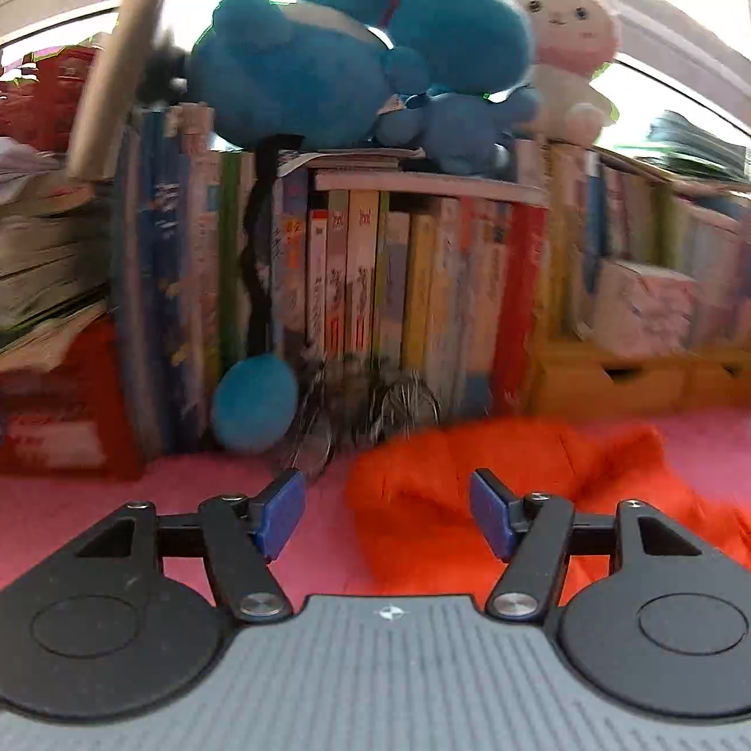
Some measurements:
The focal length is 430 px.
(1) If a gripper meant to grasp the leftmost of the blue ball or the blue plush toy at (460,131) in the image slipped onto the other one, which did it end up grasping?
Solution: The blue plush toy
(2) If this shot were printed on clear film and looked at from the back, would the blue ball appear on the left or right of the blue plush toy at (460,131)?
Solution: Right
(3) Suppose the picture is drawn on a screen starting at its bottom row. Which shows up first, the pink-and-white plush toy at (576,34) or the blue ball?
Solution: The blue ball
